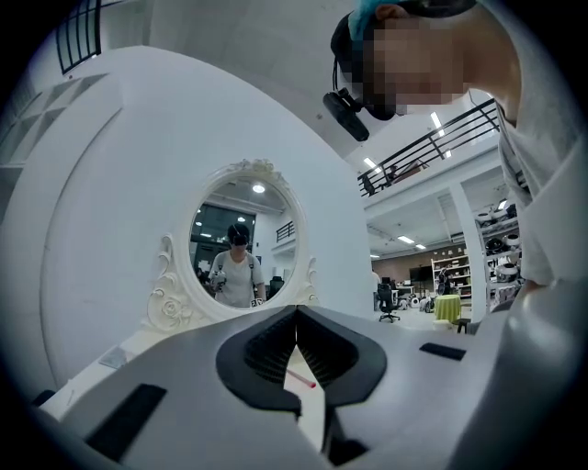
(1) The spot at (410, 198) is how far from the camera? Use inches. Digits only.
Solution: 92.1
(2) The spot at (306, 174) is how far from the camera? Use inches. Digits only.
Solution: 31.1
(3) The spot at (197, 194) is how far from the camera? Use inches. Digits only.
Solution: 17.5
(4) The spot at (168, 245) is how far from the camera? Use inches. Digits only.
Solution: 13.9
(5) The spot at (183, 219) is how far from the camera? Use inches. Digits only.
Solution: 15.8
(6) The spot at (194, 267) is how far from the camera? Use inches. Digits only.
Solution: 15.7
